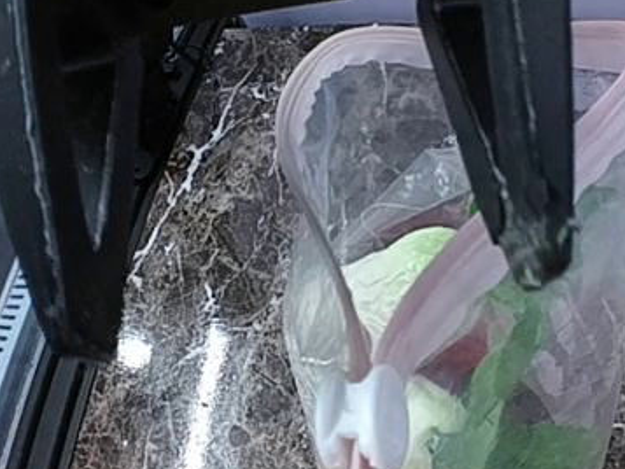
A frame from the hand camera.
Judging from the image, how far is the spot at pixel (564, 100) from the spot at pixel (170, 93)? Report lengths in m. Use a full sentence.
The actual distance between the spot at pixel (564, 100) and the spot at pixel (170, 93) is close to 0.608 m.

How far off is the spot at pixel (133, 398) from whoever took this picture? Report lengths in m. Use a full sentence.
The image puts the spot at pixel (133, 398) at a depth of 0.439 m.

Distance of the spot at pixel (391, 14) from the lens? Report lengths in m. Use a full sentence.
The range from the camera to the spot at pixel (391, 14) is 0.710 m.

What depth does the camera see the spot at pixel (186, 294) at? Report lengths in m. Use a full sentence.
The spot at pixel (186, 294) is at a depth of 0.490 m.

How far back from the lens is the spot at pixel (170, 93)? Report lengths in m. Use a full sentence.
The estimated depth of the spot at pixel (170, 93) from the camera is 0.627 m.

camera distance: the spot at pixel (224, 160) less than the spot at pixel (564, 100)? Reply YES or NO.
NO

